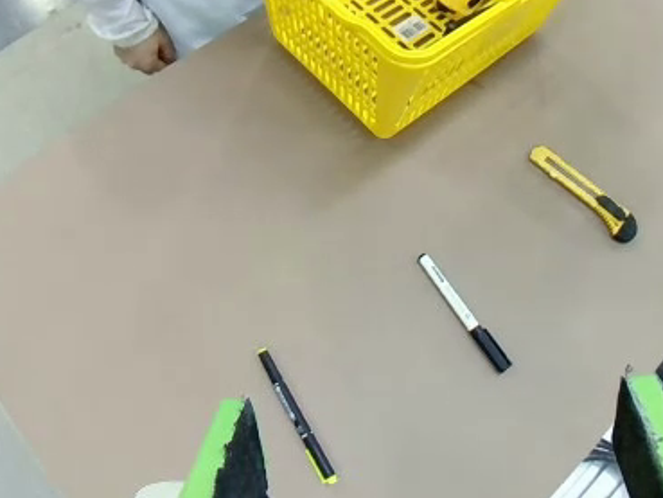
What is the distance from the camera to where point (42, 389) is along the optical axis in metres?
0.560

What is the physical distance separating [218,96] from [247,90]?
0.105 feet

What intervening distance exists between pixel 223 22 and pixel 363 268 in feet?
1.549

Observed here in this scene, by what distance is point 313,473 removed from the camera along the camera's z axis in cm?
55.2

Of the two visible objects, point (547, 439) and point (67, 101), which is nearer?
point (547, 439)

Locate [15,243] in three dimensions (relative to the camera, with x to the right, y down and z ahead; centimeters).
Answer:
(-32.2, -0.4, 60.9)

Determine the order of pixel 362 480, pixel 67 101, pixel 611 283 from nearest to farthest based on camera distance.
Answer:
pixel 362 480
pixel 611 283
pixel 67 101

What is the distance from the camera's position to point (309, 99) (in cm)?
69.4

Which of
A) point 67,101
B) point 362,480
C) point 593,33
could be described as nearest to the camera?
point 362,480

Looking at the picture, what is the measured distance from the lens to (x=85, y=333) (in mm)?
583

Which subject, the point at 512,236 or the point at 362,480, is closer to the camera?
the point at 362,480

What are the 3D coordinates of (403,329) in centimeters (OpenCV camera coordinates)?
(6.7, 7.7, 60.7)

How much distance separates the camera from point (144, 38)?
91.1 cm

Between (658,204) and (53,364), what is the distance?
2.187 feet

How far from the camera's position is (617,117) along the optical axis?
2.360 ft

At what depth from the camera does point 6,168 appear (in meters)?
1.657

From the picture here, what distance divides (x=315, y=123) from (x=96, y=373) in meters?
0.339

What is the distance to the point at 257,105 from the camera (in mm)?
688

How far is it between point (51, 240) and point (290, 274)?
9.65 inches

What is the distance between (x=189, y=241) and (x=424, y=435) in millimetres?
290

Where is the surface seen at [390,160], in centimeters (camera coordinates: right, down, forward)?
(6.1, -9.2, 67.3)

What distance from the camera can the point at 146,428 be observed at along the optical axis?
1.822 feet
